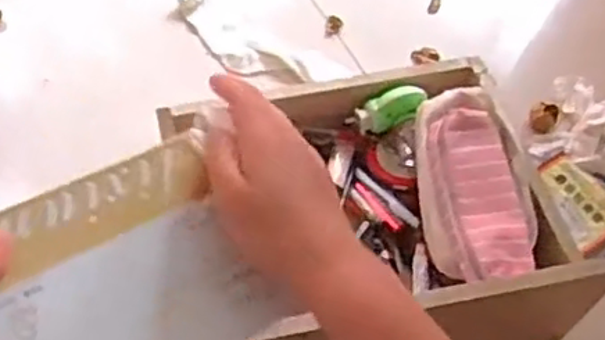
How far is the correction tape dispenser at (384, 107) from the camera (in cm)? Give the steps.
Endpoints: (356, 126), (426, 92)
Actual size ≈ 8.8 cm
Size in the image = √((426 - 356)² + (126 - 92)²) = 78 px
Focal length ≈ 770 px
Distance from the camera = focal length · actual size / size in the image = 770 · 8.8 / 78 = 86.9 cm
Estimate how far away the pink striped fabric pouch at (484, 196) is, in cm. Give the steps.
Endpoints: (459, 88), (489, 280)
Actual size ≈ 19.7 cm
Size in the image = √((489 - 459)² + (280 - 88)²) = 194 px
Distance from the camera = focal length · actual size / size in the image = 770 · 19.7 / 194 = 78.2 cm
